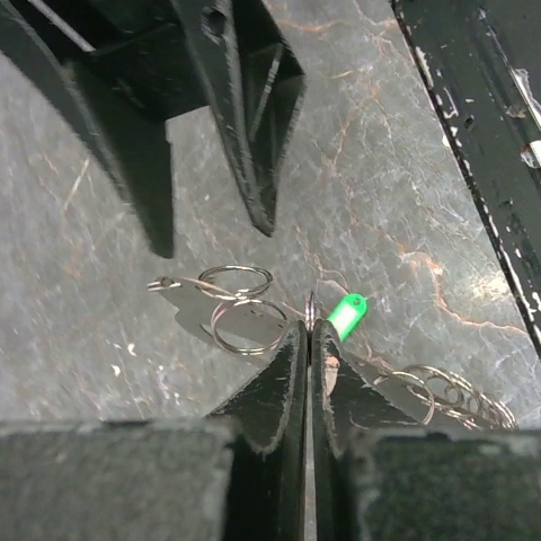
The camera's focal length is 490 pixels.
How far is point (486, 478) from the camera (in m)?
0.032
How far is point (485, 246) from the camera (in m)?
0.357
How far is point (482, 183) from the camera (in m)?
0.371
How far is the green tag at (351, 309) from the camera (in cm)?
37.3
